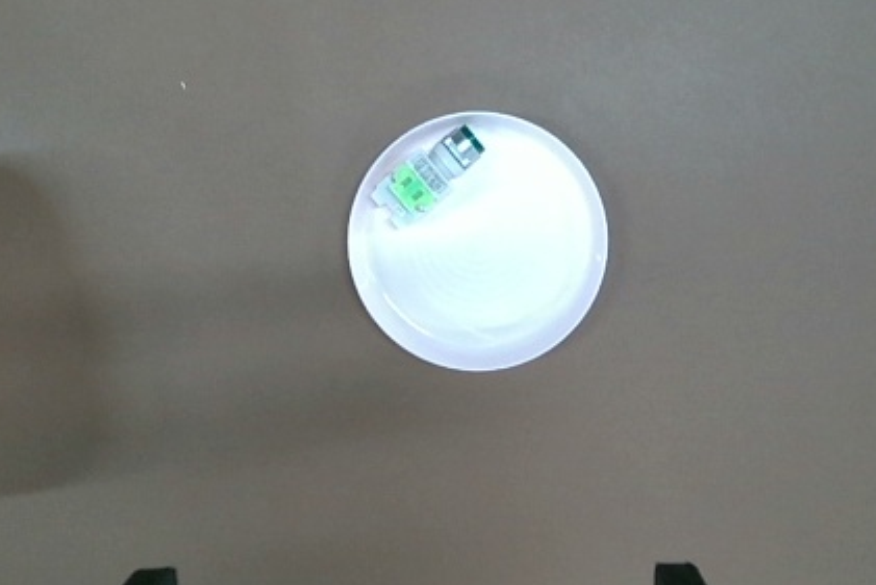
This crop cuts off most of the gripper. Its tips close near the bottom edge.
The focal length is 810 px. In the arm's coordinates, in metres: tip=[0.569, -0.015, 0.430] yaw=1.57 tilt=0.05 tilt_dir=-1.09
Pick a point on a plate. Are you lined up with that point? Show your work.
Plate: pixel (477, 286)
Spot straight below the gripper: (475, 288)
Offset right in the image ≈ 0.001 m
Offset up in the image ≈ 0.001 m
Image right, in the arm's axes = (cos(yaw), sin(yaw)) = (cos(1.57), sin(1.57)) = (0.001, 1.000)
Image up, in the arm's axes = (-sin(yaw), cos(yaw)) = (-1.000, 0.001)
Move = offset right × image right + offset up × image up = 0.001 × (0.001, 1.000) + 0.001 × (-1.000, 0.001) = (-0.001, 0.001) m
Target = tip + move = (0.569, -0.015) + (-0.001, 0.001) = (0.568, -0.014) m
Length of the move = √((-0.001)² + 0.001²) = 0.001 m
Lined up (within 0.02 m)? 0.001 < 0.02, so yes
